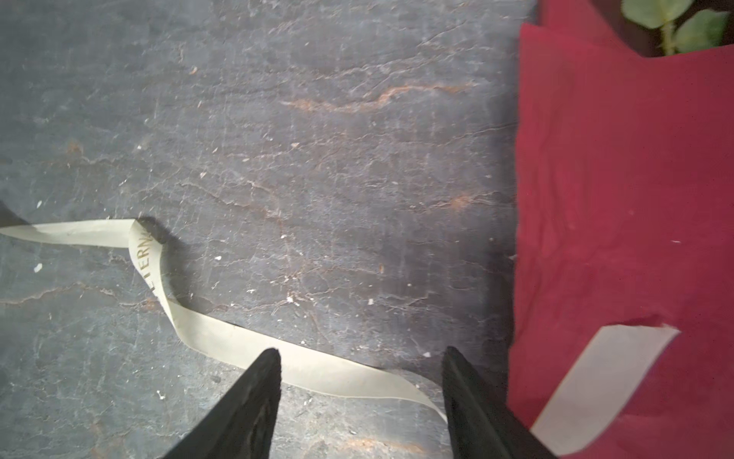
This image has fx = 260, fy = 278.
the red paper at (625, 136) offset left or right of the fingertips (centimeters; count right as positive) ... +19.2
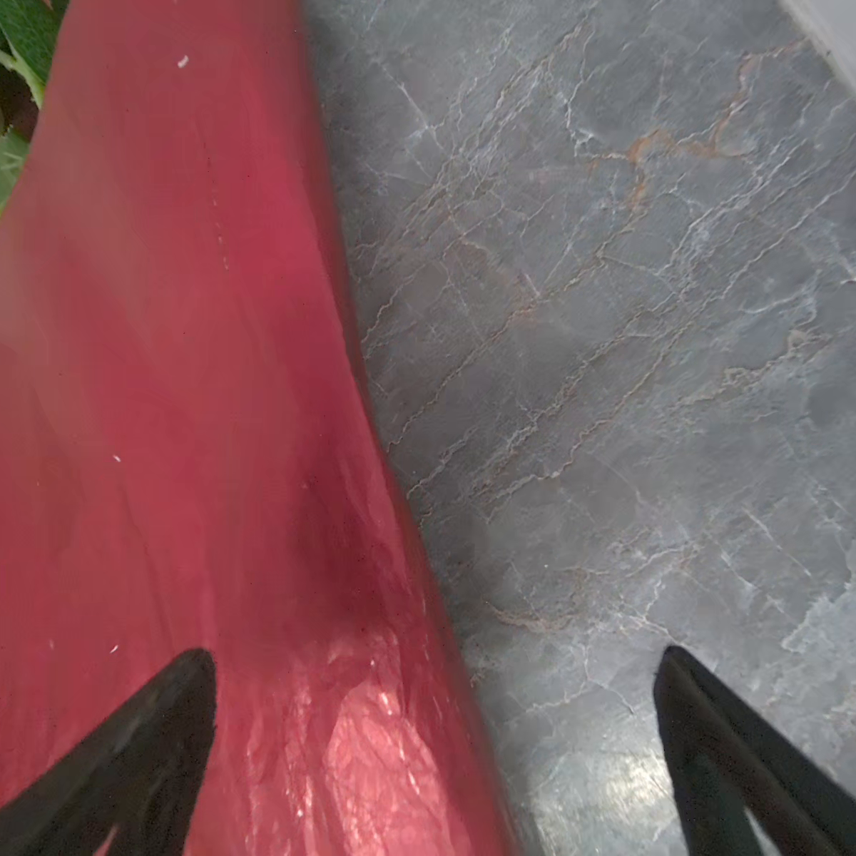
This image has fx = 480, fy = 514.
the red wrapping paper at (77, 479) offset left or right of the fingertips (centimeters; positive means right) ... -11.6
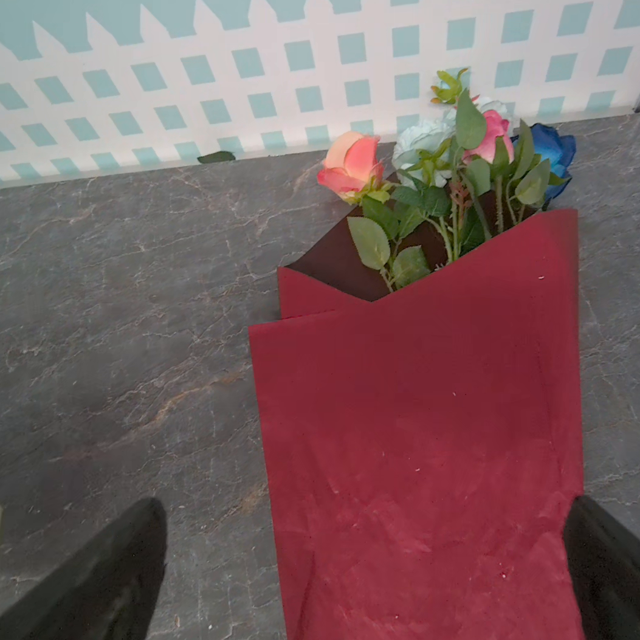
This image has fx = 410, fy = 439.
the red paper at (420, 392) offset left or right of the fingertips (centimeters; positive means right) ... +4.7
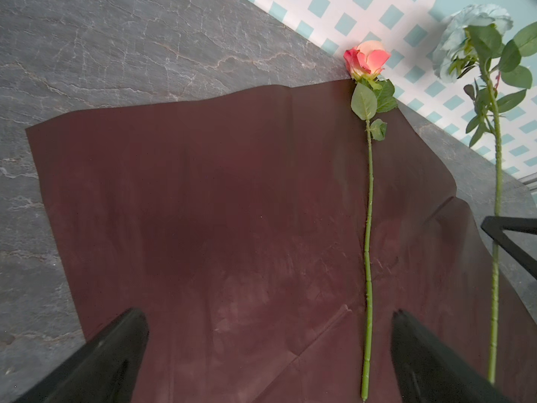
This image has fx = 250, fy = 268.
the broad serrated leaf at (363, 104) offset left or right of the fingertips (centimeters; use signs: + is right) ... +16.4
